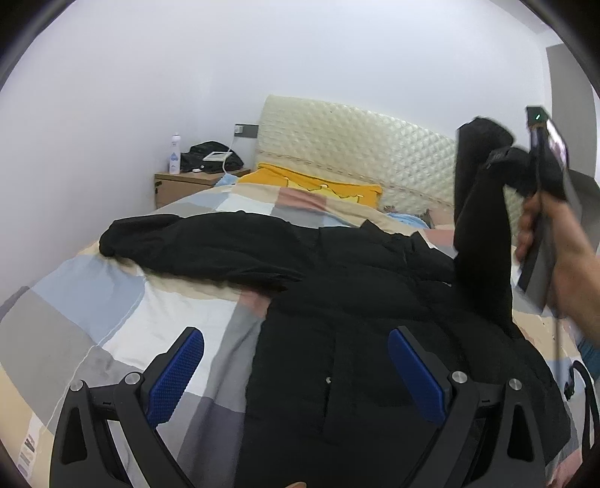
Prompt: Kindly provide the distance between the spot at pixel (132, 295) and the spot at pixel (235, 175). I need it in inches. No need to be exact.
Response: 39

Prompt: The spot at pixel (132, 295) or the spot at pixel (141, 147), which one's closer?
Response: spot at pixel (132, 295)

Prompt: The spot at pixel (235, 175) nearer to the lens than the spot at pixel (433, 284)? Yes or no?
Response: no

Prompt: Looking at this photo, what's the depth of the spot at pixel (418, 228)? I need it in inches. No need to be exact.
Response: 35

Prompt: Can you tell me whether the spot at pixel (291, 460) or the spot at pixel (386, 240) is closer to the camera?
Response: spot at pixel (291, 460)

